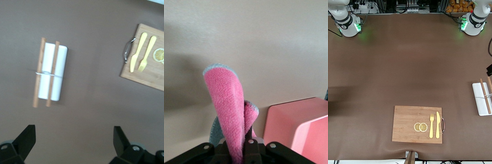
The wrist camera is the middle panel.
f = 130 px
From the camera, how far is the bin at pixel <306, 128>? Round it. ~0.48 meters
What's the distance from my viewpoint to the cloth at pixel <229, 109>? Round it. ~0.11 meters
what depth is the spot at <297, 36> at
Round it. ~0.31 meters
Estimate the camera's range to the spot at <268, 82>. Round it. ~0.31 meters
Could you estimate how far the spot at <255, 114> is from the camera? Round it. ~0.15 meters
